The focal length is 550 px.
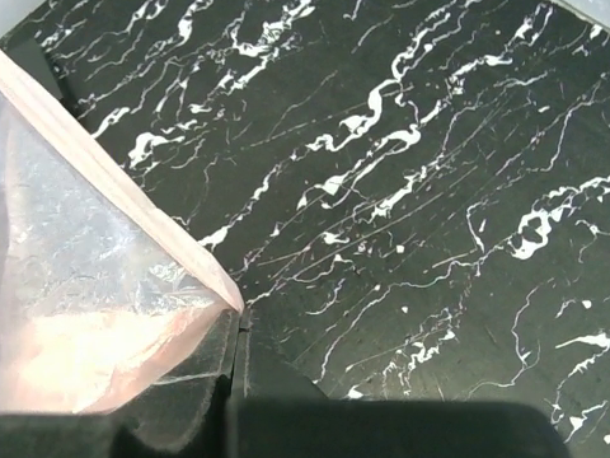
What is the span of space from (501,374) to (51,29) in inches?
22.69

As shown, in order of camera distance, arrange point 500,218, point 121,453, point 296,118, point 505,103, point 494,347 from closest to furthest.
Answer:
point 121,453
point 494,347
point 500,218
point 505,103
point 296,118

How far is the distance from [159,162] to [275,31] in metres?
0.172

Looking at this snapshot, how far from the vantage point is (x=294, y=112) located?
1.664 ft

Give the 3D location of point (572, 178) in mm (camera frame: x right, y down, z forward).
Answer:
(205, -38, 438)

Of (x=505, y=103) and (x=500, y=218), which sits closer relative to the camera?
(x=500, y=218)

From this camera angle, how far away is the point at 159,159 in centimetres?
51.4

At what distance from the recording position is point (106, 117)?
1.789 feet

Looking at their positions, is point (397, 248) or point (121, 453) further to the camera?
point (397, 248)

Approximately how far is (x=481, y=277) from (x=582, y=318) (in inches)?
2.88

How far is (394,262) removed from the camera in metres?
0.436

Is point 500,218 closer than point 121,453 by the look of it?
No

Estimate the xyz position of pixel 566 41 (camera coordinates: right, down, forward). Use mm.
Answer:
(220, -158, 485)

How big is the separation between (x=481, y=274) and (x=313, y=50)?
0.859 feet

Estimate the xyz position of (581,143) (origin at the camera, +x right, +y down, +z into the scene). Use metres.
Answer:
(0.216, -0.067, 0.448)

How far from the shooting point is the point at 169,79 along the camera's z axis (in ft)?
1.800

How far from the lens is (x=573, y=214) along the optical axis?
16.81 inches

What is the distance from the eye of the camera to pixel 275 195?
0.478 m

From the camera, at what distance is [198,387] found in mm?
87

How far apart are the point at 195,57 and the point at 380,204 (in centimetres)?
24.8

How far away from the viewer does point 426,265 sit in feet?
1.416

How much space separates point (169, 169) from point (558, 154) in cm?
33.0

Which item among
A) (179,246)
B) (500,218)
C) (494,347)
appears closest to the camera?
(179,246)
